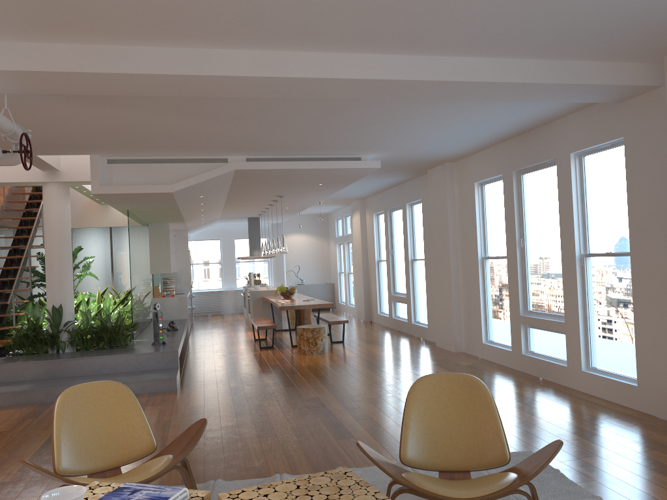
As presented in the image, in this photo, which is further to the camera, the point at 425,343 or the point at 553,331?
the point at 425,343

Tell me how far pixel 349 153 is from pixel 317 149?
521 millimetres

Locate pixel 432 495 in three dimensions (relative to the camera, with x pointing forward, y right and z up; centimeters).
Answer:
(249, 43, -106)

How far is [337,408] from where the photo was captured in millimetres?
5432

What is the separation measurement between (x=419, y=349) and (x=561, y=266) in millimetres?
3184

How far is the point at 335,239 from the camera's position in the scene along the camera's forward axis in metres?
16.0

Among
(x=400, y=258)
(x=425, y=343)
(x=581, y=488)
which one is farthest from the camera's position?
(x=400, y=258)

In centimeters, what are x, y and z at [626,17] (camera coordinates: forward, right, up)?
(354, 180, 142)

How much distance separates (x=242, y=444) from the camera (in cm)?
447

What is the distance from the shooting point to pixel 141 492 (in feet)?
7.08

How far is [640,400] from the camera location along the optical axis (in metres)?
4.87

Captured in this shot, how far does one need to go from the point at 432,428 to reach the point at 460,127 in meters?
3.73

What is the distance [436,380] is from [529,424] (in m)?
1.87

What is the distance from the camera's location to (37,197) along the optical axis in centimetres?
1047

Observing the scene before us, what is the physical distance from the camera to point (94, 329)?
24.7ft

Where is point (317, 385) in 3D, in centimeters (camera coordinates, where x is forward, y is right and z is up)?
(649, -18, -152)

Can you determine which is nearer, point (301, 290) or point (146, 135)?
point (146, 135)

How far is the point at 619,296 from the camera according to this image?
17.0 ft

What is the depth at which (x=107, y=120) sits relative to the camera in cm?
502

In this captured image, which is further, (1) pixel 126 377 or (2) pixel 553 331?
(1) pixel 126 377

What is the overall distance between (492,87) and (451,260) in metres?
4.18

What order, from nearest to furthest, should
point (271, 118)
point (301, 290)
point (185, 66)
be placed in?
point (185, 66)
point (271, 118)
point (301, 290)

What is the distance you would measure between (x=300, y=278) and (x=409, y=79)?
12.7 m
